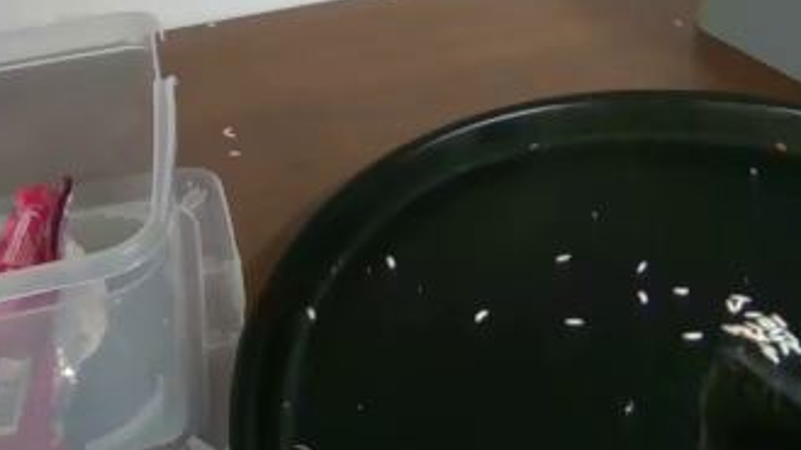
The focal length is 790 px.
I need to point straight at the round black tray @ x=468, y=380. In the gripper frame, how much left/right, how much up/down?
It's 5.6 centimeters to the right and 14.9 centimeters down.
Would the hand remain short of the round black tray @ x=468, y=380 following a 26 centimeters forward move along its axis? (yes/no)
no
